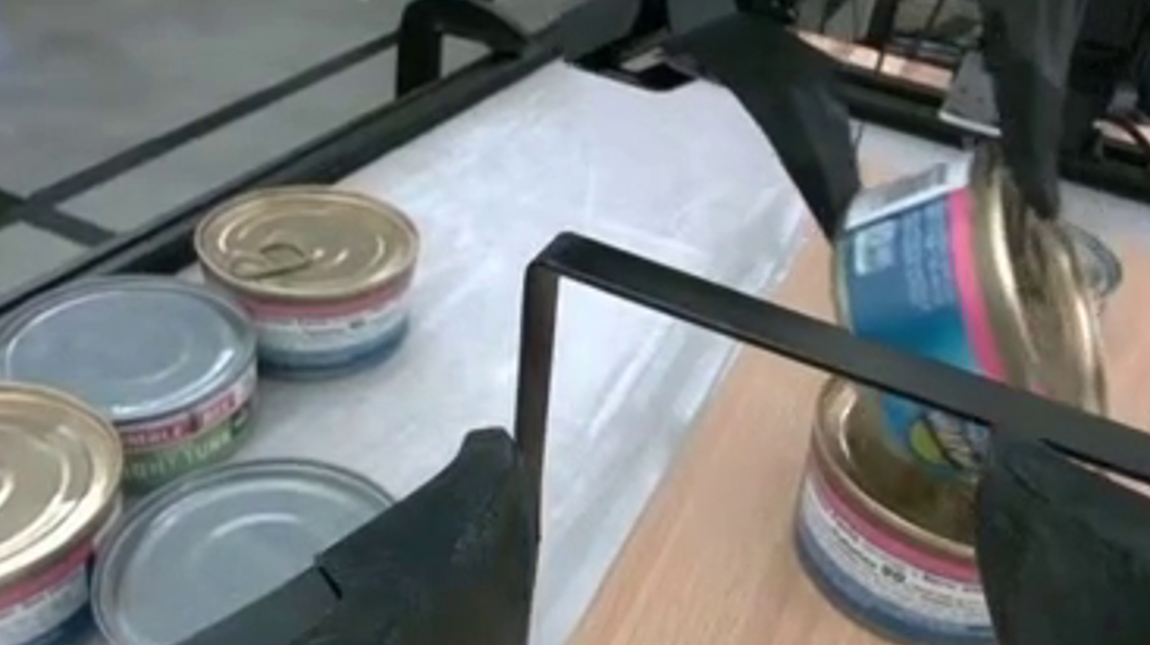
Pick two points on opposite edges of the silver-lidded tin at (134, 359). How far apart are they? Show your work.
Physical span ≈ 9.2 cm
Edge pixels: (50, 294), (238, 440)
Span in the image = √((238 - 50)² + (440 - 294)²) = 238 px
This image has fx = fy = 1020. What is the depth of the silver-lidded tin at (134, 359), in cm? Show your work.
Depth = focal length × physical span / span in the image = 1020 × 9.2 / 238 = 39.4 cm
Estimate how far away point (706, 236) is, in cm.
59.1
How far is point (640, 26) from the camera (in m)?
0.295
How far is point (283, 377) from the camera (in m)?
0.421
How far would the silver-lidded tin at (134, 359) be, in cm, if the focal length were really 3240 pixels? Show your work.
Depth = focal length × physical span / span in the image = 3240 × 9.2 / 238 = 125.2 cm
